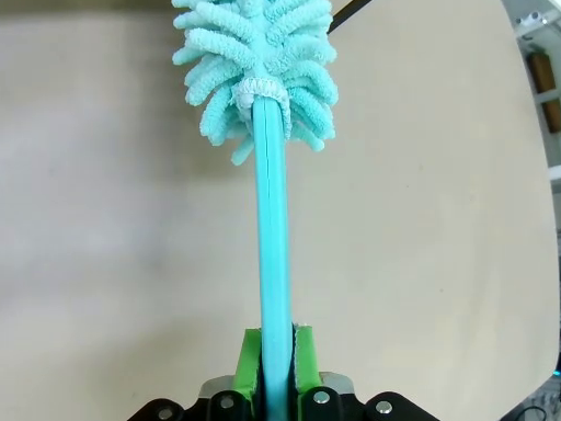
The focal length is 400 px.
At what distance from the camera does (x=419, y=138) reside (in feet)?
1.172

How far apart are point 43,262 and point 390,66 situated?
12.90 inches

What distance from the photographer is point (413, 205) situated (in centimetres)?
34.5

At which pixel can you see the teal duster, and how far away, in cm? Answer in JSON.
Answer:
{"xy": [260, 30], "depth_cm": 13.2}

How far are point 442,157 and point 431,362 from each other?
0.655 feet

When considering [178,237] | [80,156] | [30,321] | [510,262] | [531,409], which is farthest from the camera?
[531,409]

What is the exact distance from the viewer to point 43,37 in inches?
8.12

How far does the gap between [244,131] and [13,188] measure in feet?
0.478

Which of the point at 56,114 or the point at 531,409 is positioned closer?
the point at 56,114

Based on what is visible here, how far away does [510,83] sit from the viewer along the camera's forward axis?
47.4cm

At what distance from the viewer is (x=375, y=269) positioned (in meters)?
0.316

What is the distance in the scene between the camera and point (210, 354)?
0.797 ft

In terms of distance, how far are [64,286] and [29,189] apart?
0.199 feet

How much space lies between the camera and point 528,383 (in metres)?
0.448

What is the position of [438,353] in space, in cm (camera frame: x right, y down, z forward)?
(15.5, 13.6, 34.9)

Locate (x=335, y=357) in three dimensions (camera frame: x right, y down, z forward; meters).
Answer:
(0.043, 0.112, 0.289)

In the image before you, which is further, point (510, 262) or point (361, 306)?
point (510, 262)

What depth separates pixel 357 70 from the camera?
1.077 feet
